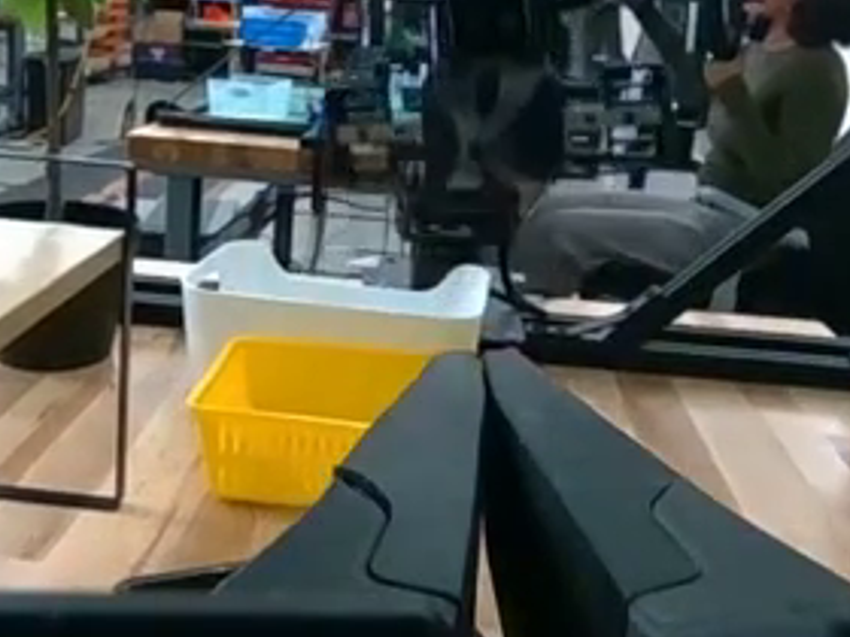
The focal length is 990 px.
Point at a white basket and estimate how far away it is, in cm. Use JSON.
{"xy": [247, 298], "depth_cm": 60.3}
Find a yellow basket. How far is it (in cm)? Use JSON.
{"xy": [265, 432], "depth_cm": 50.5}
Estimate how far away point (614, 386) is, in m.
0.738
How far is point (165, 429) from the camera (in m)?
0.609
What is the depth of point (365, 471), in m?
0.074
